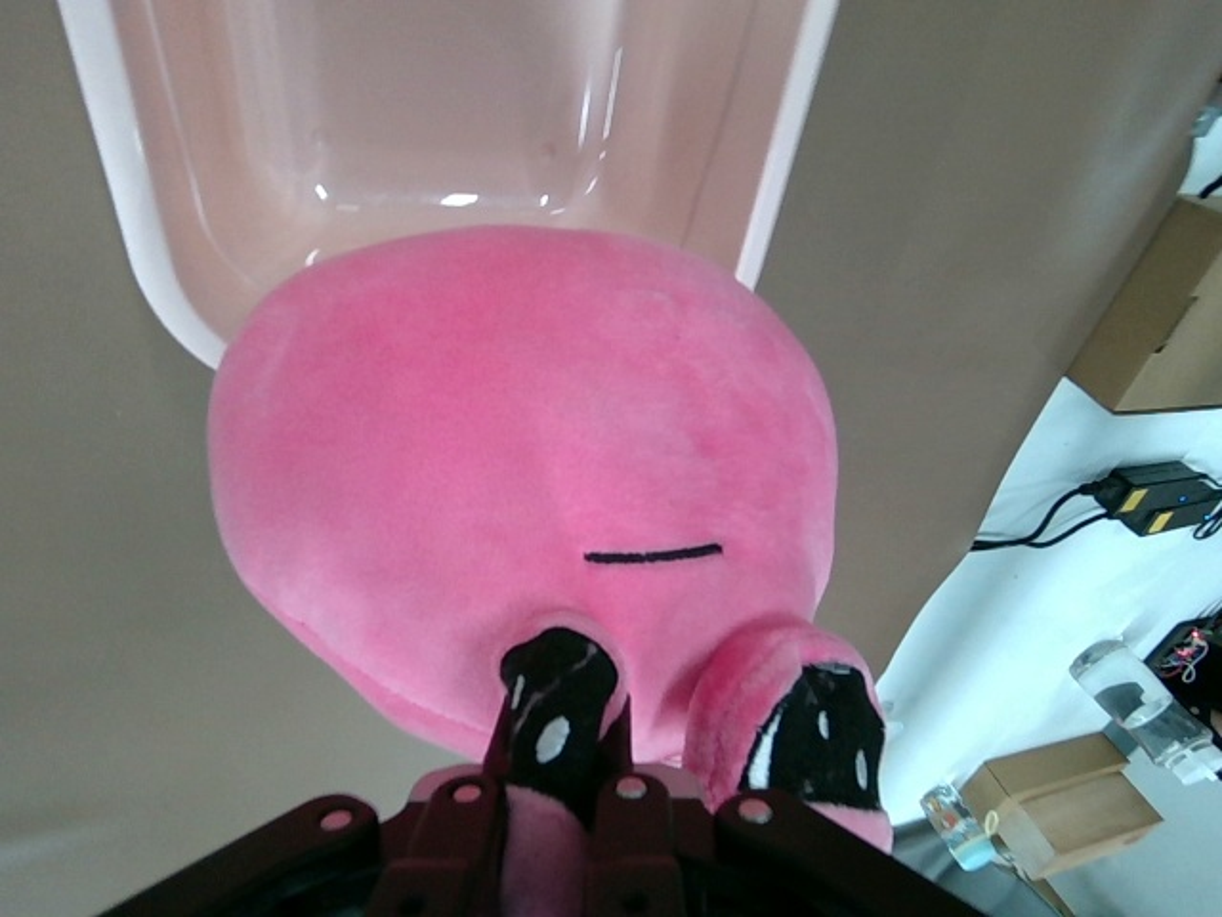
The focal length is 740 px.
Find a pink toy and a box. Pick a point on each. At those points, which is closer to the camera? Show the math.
Pink toy: pixel (489, 438), depth ≈ 16.5 cm
Box: pixel (1066, 807), depth ≈ 120.4 cm
Compare the depths: 16.5 < 120.4
Closer to the camera: pink toy
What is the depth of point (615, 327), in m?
0.181
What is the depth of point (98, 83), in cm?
20.9
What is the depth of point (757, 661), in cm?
15.1
